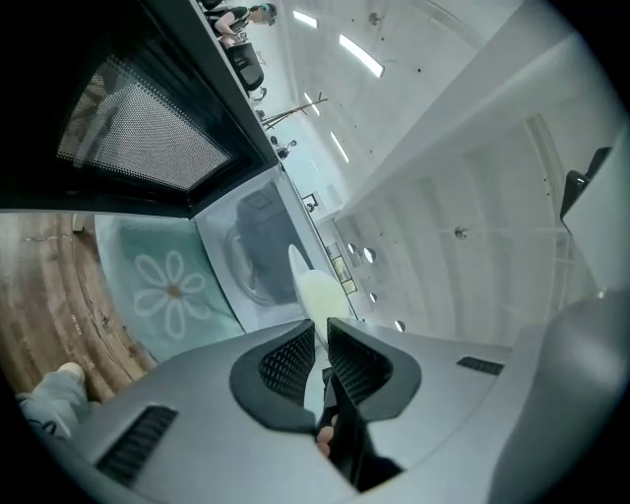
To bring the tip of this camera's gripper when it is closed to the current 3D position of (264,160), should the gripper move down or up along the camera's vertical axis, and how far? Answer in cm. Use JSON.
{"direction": "up", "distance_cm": 20.6}

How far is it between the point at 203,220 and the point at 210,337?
245mm

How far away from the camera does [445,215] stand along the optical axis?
8.068 ft

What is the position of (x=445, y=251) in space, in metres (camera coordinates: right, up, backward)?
(2.945, -0.061, -2.808)

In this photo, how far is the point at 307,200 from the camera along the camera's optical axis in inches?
207.06

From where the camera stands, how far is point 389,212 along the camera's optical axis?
4148 mm

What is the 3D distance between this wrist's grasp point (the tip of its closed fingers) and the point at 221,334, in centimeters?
27.1

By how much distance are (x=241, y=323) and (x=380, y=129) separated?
436.6cm

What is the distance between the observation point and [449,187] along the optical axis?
210.1 centimetres

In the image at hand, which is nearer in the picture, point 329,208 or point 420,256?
point 420,256

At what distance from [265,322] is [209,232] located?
9.59 inches

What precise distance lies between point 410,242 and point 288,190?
4.493 meters

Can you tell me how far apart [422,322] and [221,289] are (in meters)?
6.479

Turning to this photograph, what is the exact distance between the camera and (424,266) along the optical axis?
11.975ft

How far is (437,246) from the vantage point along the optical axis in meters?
2.986

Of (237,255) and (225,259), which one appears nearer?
(225,259)

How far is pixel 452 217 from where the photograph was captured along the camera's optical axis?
231.6 cm

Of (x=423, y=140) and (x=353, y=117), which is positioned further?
(x=353, y=117)

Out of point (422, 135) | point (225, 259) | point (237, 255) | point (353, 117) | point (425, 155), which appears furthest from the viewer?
point (353, 117)

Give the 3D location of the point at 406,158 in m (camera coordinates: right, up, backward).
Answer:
(0.943, 0.958, -1.305)

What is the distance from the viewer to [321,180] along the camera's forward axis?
16.250 ft

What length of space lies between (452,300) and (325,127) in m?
6.530

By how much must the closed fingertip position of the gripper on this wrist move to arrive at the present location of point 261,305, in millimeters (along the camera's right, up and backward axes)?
(-149, -90, -240)

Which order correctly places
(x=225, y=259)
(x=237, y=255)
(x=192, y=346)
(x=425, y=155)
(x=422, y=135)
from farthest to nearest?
(x=425, y=155) > (x=422, y=135) > (x=237, y=255) > (x=225, y=259) > (x=192, y=346)

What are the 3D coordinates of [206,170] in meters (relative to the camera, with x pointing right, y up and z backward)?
(-0.182, 0.128, -0.194)

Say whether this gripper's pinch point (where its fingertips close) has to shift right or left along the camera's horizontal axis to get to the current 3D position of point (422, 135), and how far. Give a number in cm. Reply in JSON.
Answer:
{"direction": "right", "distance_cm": 90.3}

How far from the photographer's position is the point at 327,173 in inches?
193.28
